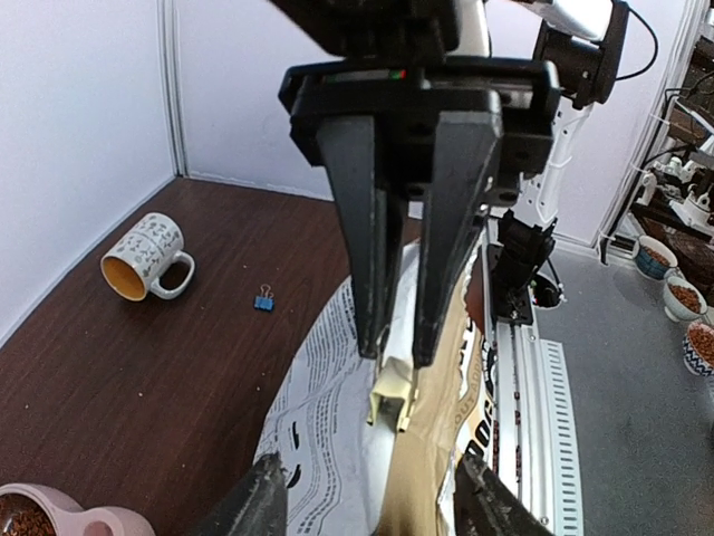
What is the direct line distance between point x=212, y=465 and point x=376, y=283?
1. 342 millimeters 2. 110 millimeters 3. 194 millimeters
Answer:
1.
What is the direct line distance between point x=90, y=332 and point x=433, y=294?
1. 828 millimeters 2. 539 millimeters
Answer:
2.
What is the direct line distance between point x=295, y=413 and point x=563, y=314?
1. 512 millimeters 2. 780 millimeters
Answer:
1.
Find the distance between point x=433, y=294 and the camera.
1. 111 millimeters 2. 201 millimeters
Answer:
1.
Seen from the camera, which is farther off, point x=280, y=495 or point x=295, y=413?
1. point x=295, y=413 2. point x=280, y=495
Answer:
1.
